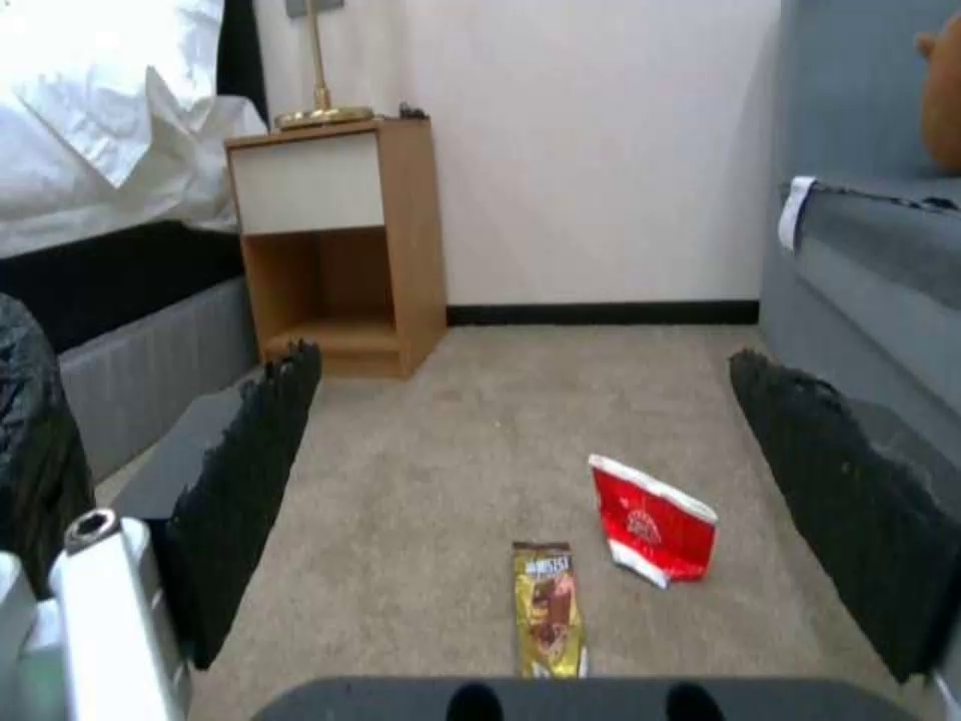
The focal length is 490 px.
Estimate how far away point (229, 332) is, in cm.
120.6
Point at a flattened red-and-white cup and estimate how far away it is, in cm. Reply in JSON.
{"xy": [654, 520], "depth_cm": 60.7}
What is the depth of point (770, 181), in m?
1.121
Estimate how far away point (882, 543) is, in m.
0.076
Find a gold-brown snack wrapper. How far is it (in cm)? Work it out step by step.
Location: (549, 610)
Endpoints: (513, 611), (579, 608)
Apparent span = √((579 − 513)² + (611 − 608)²) = 66 px
True span ≈ 7.8 cm
Distance from the camera = focal length × true span ÷ apparent span = 490 × 7.8 ÷ 66 = 57.9 cm
